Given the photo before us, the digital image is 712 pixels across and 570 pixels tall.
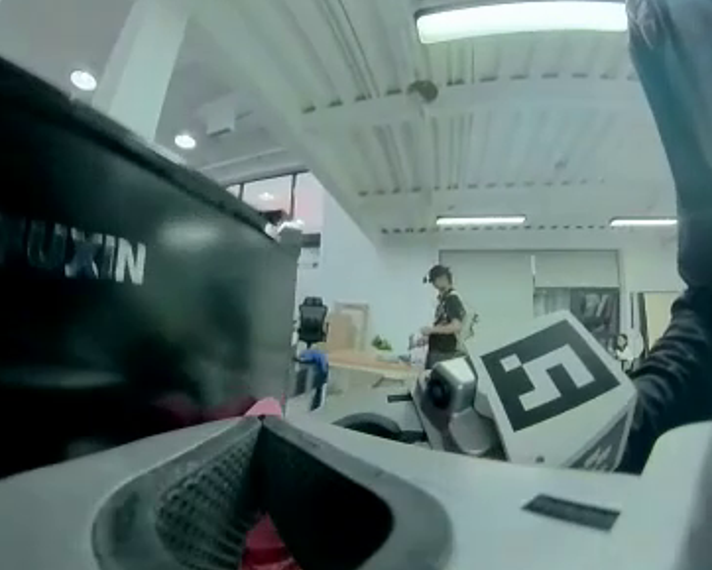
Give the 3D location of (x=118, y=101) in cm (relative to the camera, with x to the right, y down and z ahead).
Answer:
(-83.5, -71.4, 75.4)

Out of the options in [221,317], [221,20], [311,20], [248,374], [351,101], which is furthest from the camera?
[351,101]

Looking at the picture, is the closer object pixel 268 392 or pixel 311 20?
pixel 268 392

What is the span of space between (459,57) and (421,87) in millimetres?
544

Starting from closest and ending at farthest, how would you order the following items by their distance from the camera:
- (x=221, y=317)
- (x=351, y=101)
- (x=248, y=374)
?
1. (x=221, y=317)
2. (x=248, y=374)
3. (x=351, y=101)

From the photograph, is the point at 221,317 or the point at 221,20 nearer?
the point at 221,317

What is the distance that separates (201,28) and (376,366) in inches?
126.79

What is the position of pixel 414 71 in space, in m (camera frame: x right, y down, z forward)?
(0.535, -1.594, 2.051)

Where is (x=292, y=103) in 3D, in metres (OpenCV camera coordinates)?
(-0.455, -1.535, 2.222)

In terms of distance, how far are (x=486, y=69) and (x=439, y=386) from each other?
8.730 ft

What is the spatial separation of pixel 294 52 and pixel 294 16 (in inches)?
12.22

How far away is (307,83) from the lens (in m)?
2.12

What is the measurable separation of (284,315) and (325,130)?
276.9 centimetres

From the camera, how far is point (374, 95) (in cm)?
230.7

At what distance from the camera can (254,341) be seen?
183mm

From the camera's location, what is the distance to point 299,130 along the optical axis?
245.8cm

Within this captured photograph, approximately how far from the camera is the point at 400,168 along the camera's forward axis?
3.58 metres

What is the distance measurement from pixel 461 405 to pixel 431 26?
1845 millimetres

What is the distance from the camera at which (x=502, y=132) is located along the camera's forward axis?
2.80 meters

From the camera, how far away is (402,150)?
3.19m

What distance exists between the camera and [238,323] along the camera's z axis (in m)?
0.16

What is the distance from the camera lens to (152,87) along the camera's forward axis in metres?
0.89

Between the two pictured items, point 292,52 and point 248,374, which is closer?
point 248,374
